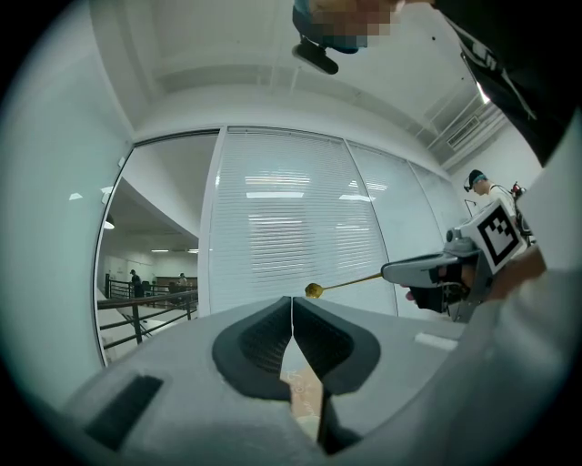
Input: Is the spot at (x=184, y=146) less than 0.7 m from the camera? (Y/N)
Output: N.
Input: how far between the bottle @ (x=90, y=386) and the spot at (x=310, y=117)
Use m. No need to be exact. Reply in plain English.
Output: I'd need a view that shows the bottle, and this one doesn't.
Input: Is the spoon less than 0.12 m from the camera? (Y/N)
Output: N.
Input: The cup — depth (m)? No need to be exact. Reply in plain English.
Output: I can't find the cup in this picture.
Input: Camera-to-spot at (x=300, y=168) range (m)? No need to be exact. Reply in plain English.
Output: Approximately 0.91 m.
